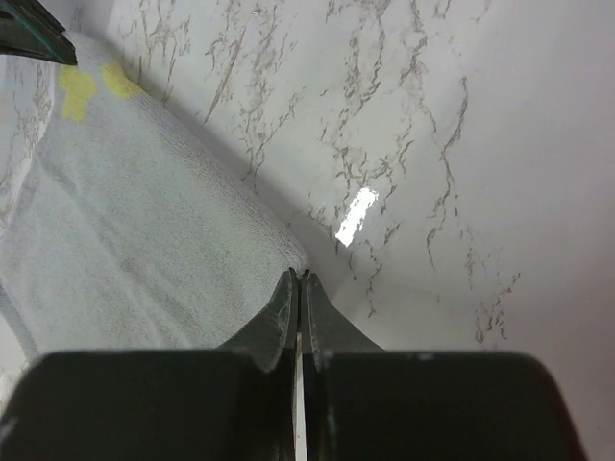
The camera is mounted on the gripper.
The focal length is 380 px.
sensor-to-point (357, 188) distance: 0.158 m
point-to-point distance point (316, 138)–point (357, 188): 0.030 m
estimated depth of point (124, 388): 0.033 m
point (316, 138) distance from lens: 0.167 m
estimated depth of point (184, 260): 0.191 m
